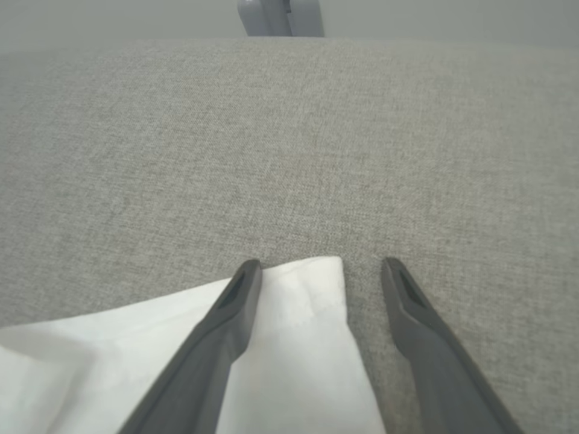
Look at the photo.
Determine the distance from the spot at <518, 375> to the spot at <134, 175>. Use cm. Digits only.
15.8

Find the distance between the spot at <445, 377> and the camera. Use cm. Digits only.
6.1

What's the range from the camera to the spot at <400, 207>, in cm? Digits only.
10.5

If you measured from the camera, would the spot at <426, 72> or the spot at <518, 375> be closer?
spot at <518, 375>

Say the depth of the spot at <352, 273>. Use cm. Digits only.
9.9

How far is the spot at <56, 62> from the spot at <445, 377>, in cm? Digits only.
28.8

